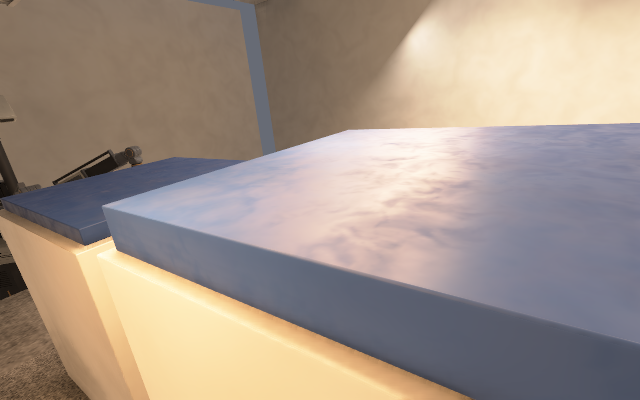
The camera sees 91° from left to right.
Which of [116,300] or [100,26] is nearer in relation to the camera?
[116,300]

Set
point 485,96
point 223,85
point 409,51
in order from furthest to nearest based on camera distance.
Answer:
point 223,85, point 409,51, point 485,96

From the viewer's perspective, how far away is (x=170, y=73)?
14.597 ft

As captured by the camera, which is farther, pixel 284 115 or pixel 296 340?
pixel 284 115

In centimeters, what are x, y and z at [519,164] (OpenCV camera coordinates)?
(18.8, -3.3, 29.6)

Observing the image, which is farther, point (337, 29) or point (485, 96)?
point (337, 29)

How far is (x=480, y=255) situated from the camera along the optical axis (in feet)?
0.504

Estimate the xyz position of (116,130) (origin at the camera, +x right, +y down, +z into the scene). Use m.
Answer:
(-2.557, -0.873, 3.960)

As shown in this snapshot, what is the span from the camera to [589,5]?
297.1 centimetres

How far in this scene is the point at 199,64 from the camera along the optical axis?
15.754ft

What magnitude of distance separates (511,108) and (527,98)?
0.569 ft

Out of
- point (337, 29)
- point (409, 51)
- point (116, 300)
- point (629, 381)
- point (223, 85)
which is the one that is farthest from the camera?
point (223, 85)

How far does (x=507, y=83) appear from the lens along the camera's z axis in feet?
11.550

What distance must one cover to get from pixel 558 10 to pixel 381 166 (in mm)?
4017

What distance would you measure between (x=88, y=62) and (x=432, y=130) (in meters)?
4.474

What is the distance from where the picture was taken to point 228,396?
0.813ft

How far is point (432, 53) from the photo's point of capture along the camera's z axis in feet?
12.614

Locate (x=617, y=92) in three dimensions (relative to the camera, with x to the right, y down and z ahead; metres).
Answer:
(2.882, -1.041, 3.053)

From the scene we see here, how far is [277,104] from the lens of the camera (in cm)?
544.4

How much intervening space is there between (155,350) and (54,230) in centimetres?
42.0

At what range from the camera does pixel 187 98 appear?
469.9cm

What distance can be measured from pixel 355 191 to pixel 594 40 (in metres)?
4.089

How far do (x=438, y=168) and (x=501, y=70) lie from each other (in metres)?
3.984
